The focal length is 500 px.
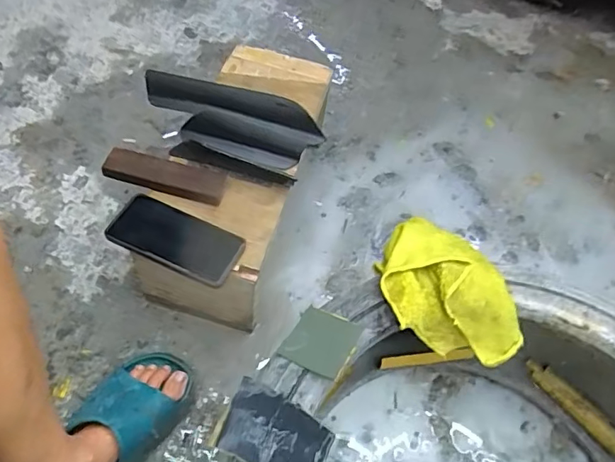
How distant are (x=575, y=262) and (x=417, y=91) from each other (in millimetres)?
479

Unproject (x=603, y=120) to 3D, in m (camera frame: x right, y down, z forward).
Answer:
(0.635, -0.237, 1.072)

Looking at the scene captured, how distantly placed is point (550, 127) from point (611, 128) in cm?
12.1

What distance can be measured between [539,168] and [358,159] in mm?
368

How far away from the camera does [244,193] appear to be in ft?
2.281

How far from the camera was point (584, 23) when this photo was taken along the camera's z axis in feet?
4.131

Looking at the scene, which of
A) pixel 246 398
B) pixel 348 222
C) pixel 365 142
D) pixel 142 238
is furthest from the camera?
pixel 365 142

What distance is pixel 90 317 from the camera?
29.97 inches

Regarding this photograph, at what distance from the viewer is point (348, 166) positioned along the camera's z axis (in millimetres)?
971

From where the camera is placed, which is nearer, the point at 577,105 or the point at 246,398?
the point at 246,398

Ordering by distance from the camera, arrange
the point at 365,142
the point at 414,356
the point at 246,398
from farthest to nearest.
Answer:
the point at 365,142, the point at 414,356, the point at 246,398

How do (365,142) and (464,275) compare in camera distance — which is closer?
(464,275)

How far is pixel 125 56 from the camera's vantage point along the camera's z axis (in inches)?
43.44

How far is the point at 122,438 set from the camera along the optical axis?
0.607m

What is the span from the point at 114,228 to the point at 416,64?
2.658ft

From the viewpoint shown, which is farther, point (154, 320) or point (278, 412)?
point (154, 320)

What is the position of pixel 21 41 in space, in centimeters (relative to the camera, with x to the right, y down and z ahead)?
(-63.2, -41.9, 110.5)

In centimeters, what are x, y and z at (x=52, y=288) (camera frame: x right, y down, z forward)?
(-39.8, 8.9, 78.1)

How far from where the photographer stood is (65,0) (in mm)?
1192

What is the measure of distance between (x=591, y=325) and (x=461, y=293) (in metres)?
0.161

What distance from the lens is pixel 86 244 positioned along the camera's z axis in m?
0.828

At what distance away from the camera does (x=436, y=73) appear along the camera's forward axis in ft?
3.748

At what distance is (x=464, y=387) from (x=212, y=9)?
1.020 metres
